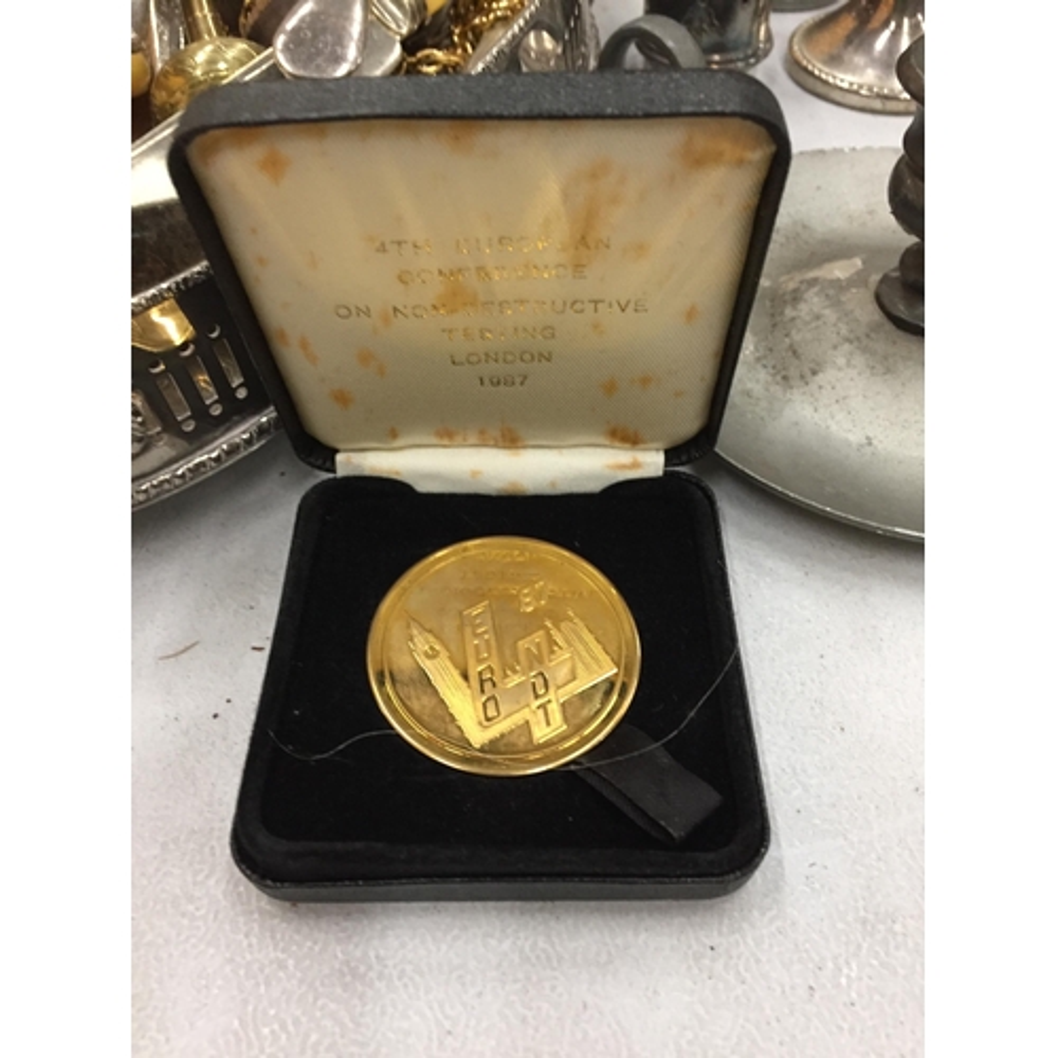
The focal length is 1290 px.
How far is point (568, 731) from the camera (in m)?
0.233
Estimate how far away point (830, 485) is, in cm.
26.1
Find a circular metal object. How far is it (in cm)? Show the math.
Location: (832, 356)
Endpoints: (824, 153), (836, 517)
Size in pixels = sqrt((836 - 824)^2 + (517 - 153)^2) = 364 px
Real size: about 7.8 cm
Distance = focal length * real size / size in pixels = 1290 * 7.8 / 364 = 27.6 cm
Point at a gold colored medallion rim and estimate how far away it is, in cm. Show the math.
Location: (483, 756)
Endpoints: (367, 659), (637, 676)
Size in pixels = sqrt((637 - 367)^2 + (676 - 659)^2) = 271 px
Real size: about 4.9 cm
Distance = focal length * real size / size in pixels = 1290 * 4.9 / 271 = 23.3 cm
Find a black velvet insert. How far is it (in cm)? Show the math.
Location: (436, 809)
Endpoints: (250, 754), (737, 661)
Size in pixels = sqrt((737 - 250)^2 + (754 - 661)^2) = 496 px
Real size: about 8.9 cm
Distance = focal length * real size / size in pixels = 1290 * 8.9 / 496 = 23.1 cm
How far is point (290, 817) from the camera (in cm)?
22.1
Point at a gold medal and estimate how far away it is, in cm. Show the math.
Location: (502, 657)
Endpoints: (369, 654), (637, 659)
Size in pixels = sqrt((637 - 369)^2 + (659 - 654)^2) = 268 px
Real size: about 5.1 cm
Distance = focal length * real size / size in pixels = 1290 * 5.1 / 268 = 24.5 cm
